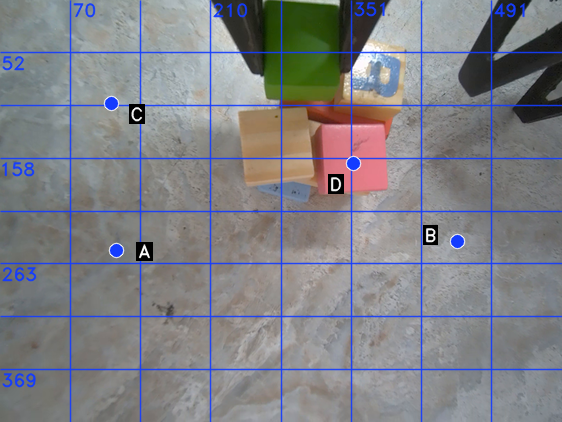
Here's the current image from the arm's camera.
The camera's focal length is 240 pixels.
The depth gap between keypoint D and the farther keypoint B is 5.1cm.
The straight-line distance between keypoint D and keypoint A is 13.5cm.
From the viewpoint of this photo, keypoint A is 14.1cm away.
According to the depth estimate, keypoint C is 14.0cm from the camera.
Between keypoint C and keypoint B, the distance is 23.1cm.
